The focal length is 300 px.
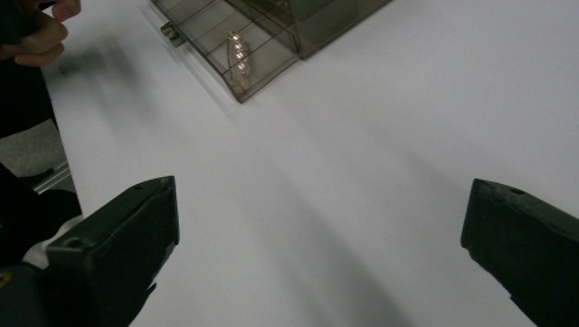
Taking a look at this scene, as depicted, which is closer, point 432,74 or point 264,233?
point 264,233

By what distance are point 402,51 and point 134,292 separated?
22.8 centimetres

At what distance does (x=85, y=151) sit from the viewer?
25.4 centimetres

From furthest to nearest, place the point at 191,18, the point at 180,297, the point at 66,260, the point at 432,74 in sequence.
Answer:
the point at 191,18
the point at 432,74
the point at 180,297
the point at 66,260

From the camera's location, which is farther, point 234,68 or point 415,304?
point 234,68

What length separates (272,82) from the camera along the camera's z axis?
9.40 inches

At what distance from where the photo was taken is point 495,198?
0.08 meters

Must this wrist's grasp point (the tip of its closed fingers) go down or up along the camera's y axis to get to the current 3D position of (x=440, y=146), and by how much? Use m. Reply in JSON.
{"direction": "up", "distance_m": 0.019}

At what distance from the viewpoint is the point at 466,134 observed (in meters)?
0.18

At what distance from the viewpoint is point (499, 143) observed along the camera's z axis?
6.62 inches

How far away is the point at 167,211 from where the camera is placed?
8.1 cm

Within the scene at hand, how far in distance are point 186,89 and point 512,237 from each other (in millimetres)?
253

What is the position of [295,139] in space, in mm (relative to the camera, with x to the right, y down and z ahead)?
(5, -17, 205)

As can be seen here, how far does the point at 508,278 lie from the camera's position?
0.07 metres

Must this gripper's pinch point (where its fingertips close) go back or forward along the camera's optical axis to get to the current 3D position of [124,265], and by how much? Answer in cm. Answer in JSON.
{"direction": "back", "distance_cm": 4.9}

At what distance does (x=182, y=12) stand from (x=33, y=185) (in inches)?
49.99

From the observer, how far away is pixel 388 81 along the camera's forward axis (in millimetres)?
210

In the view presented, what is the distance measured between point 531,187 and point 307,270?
0.409 ft

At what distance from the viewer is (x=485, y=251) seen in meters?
0.08

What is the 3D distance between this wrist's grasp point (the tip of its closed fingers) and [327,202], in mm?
68

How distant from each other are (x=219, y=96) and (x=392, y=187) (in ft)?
0.51

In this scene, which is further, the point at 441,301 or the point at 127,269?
the point at 441,301

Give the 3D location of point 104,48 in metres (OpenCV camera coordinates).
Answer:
(-0.207, -0.131, 0.331)

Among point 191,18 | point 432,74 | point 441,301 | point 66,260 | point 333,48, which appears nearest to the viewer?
point 66,260

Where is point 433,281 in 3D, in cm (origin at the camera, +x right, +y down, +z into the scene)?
(7.1, 5.7, 14.3)

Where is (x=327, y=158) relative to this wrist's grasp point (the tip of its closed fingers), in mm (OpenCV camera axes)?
(16, -12, 79)
